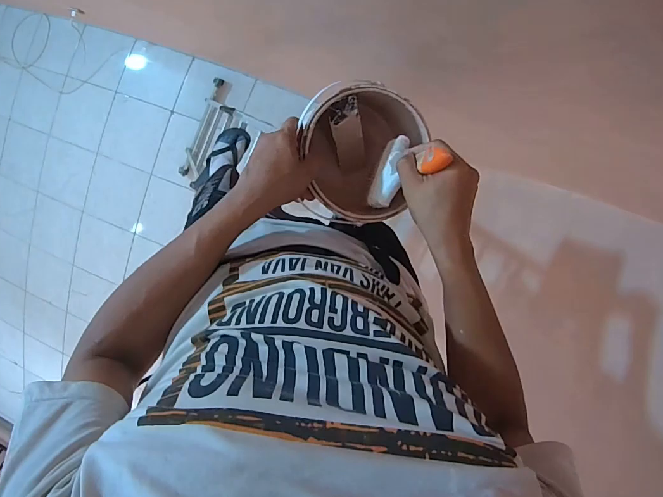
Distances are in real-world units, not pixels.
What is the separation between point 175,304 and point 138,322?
0.045 metres

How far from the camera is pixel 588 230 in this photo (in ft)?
3.382

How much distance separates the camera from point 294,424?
211 mm

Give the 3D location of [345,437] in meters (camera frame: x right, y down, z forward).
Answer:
(0.009, 0.111, 0.210)

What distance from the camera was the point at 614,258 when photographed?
0.923 m

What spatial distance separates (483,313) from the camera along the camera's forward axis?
0.404m

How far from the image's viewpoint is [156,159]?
2.188 metres

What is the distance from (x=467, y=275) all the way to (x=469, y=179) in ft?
0.339

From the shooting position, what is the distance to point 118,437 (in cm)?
18.9

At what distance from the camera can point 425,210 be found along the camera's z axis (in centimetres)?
40.3

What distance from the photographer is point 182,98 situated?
2108 millimetres

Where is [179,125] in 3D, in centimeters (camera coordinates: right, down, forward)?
(-90.4, -72.9, 213.3)

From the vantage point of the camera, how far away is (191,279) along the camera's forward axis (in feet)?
1.275

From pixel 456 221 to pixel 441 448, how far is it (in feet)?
0.806

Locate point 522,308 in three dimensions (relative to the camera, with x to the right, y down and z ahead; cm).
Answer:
(68.7, 22.0, 128.0)
